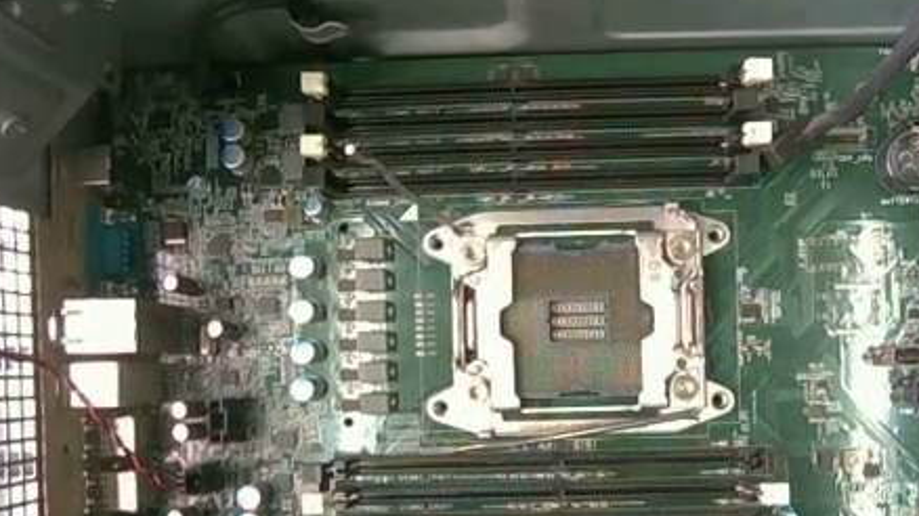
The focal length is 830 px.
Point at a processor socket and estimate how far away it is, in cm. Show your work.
Pixel: (578, 303)
Edges: (454, 327), (704, 316)
Apparent span = √((704 − 454)² + (327 − 316)²) = 250 px
Real span ≈ 8.3 cm
Distance = focal length × real span ÷ apparent span = 830 × 8.3 ÷ 250 = 27.6 cm
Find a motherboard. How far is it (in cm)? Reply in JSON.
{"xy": [521, 357], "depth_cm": 27.8}
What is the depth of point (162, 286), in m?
0.280
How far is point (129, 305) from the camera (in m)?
0.255
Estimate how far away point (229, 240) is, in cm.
28.3
